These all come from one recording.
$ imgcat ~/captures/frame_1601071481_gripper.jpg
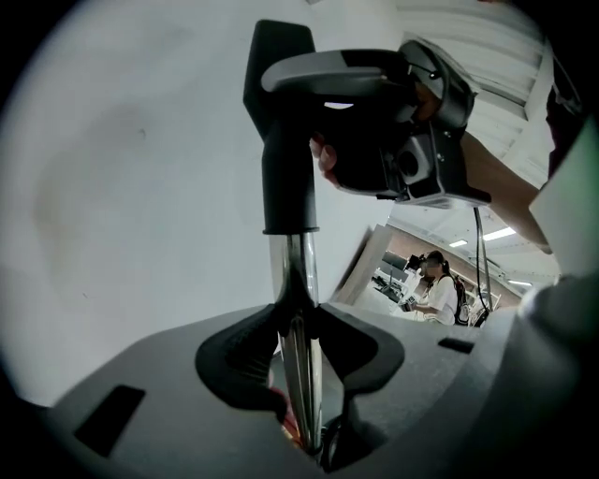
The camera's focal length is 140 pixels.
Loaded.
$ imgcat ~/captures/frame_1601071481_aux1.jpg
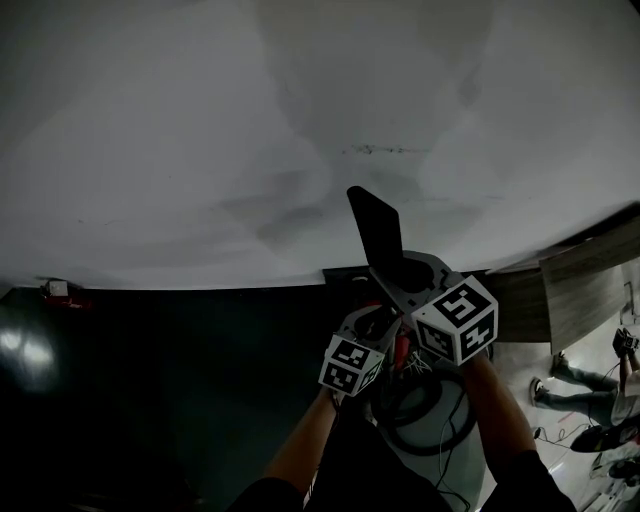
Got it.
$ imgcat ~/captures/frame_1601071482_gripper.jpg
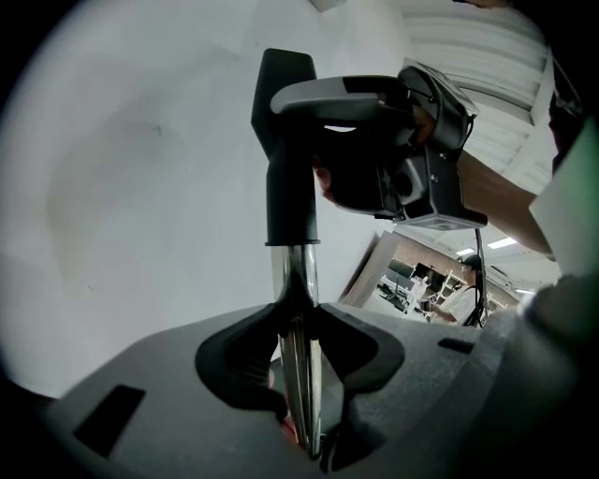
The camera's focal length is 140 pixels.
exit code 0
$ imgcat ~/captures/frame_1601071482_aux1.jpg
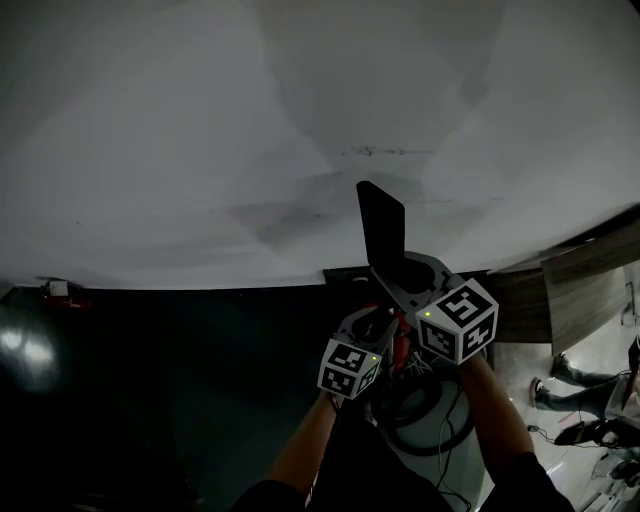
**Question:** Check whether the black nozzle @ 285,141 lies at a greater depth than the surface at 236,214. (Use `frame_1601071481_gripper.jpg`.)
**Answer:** no

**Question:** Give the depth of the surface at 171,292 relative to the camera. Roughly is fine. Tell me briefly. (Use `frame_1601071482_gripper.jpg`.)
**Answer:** I'd say 0.18 meters.

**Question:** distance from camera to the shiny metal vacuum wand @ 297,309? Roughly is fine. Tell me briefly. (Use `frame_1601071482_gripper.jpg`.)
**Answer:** The camera is 0.10 meters from the shiny metal vacuum wand @ 297,309.

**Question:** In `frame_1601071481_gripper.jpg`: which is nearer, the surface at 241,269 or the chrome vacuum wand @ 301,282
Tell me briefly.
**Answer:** The chrome vacuum wand @ 301,282 is in front.

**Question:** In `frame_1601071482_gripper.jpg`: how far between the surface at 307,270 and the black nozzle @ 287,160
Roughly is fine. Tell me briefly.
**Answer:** ~0.09 meters

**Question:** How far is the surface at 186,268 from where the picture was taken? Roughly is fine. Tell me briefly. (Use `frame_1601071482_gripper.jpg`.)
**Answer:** It's about 0.19 meters away.

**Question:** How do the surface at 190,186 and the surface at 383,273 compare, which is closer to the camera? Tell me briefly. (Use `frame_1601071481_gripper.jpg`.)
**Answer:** Going with the surface at 190,186.

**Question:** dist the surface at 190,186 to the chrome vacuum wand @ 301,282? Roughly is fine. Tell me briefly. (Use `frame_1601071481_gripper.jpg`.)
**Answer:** I get 0.19 meters.

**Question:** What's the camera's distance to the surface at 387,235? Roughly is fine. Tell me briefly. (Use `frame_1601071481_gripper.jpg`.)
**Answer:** Looks like 0.84 meters.

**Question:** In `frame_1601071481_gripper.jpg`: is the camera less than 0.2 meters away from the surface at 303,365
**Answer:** yes

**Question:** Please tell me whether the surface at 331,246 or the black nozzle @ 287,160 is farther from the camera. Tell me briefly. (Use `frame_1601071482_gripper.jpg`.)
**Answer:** The surface at 331,246 sits farther back.

